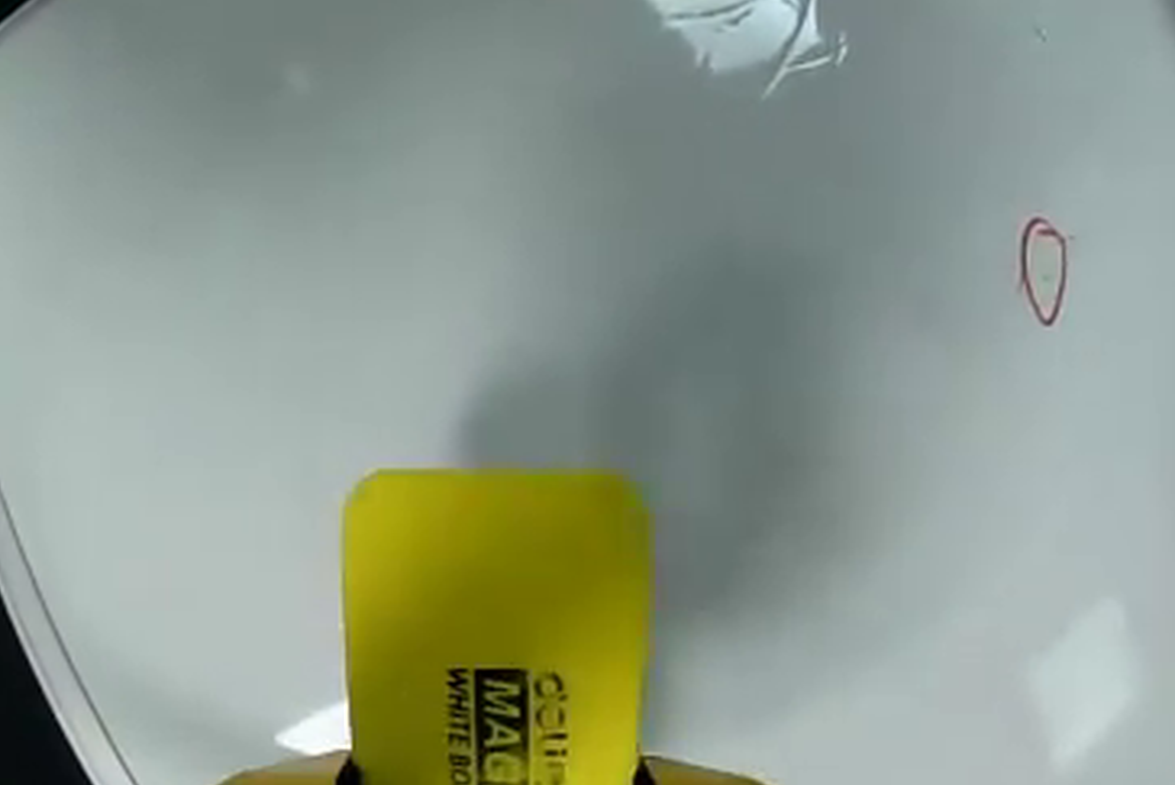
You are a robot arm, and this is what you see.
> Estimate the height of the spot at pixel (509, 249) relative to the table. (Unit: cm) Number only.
0.0
